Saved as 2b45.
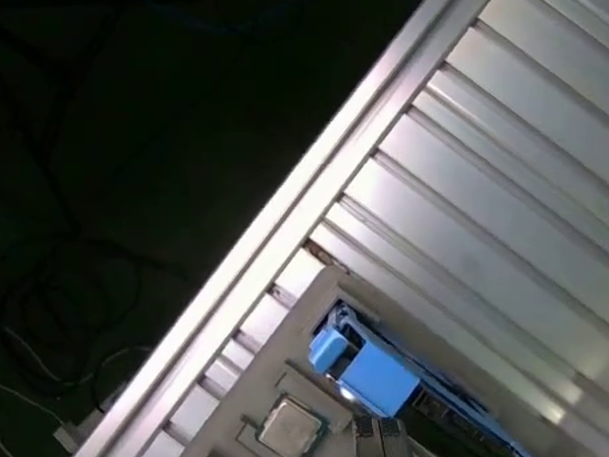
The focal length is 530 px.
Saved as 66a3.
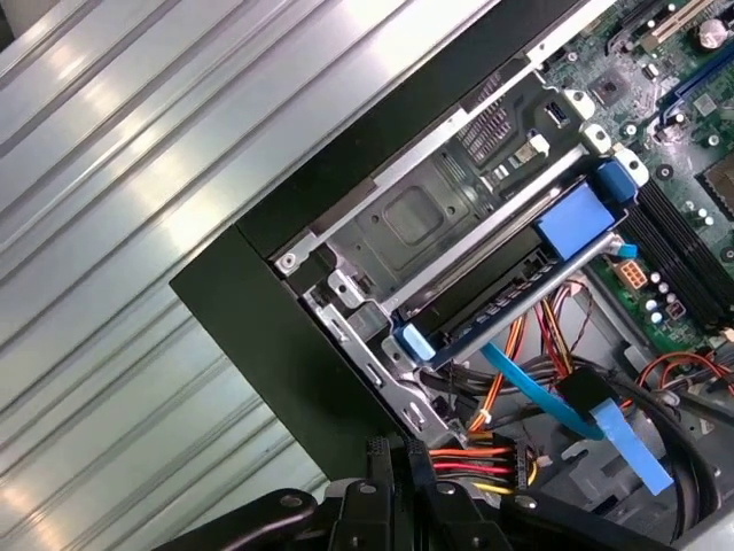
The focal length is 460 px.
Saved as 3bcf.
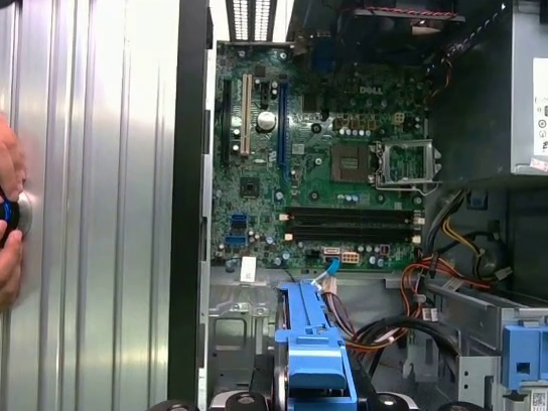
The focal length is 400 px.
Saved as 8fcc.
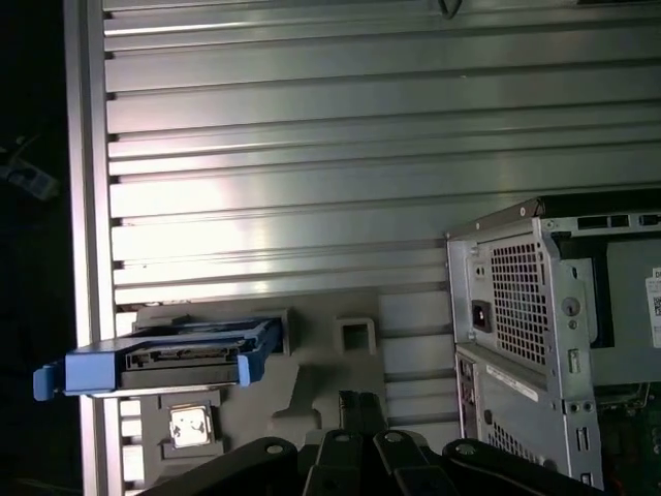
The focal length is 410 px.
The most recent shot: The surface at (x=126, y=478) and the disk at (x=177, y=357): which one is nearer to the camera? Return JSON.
{"estimate": "disk at (x=177, y=357)"}
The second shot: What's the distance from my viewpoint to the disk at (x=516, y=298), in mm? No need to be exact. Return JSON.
{"estimate_mm": 198}
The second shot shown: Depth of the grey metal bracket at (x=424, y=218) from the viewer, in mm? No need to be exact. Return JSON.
{"estimate_mm": 346}
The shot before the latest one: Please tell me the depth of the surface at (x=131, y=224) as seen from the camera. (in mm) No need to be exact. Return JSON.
{"estimate_mm": 448}
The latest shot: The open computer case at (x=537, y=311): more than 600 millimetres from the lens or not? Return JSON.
{"estimate": false}
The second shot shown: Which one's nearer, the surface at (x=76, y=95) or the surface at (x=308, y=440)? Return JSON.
{"estimate": "surface at (x=308, y=440)"}
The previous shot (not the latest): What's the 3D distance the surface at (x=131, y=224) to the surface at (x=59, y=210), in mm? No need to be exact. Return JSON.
{"estimate_mm": 80}
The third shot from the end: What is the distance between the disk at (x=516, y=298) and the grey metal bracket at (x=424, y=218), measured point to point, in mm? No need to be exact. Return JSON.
{"estimate_mm": 159}
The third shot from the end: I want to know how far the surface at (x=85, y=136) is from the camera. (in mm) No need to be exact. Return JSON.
{"estimate_mm": 356}
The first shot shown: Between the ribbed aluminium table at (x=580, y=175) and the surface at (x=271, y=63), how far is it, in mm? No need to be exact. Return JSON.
{"estimate_mm": 967}
